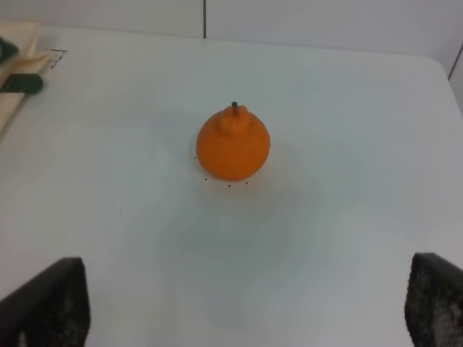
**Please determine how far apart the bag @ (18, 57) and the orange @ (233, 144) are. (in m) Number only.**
0.359

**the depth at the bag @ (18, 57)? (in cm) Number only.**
61.2

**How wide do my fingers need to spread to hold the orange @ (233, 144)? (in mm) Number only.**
77

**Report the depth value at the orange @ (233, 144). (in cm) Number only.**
45.6

